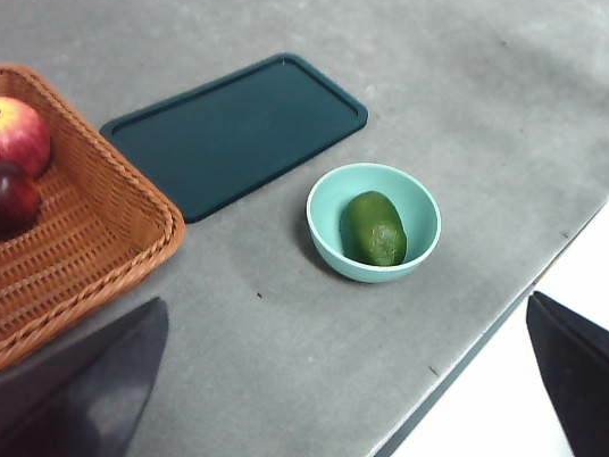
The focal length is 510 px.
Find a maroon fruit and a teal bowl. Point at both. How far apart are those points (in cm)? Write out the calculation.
Maroon fruit: at (8, 198), depth ≈ 41.3 cm
Teal bowl: at (330, 196), depth ≈ 48.8 cm
Gap in the image plane ≈ 25.3 cm
Depth gap = 48.8 - 41.3 = 7.5 cm
Straight-line distance = sqrt(gap in the image plane^2 + depth gap^2) = sqrt(25.3^2 + 7.5^2) = 26.4 cm
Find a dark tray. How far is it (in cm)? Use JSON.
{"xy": [216, 141], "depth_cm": 56.2}
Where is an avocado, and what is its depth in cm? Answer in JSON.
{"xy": [372, 230], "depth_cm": 44.9}
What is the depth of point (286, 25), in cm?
74.1
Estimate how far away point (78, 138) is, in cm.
46.5
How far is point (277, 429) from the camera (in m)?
0.380
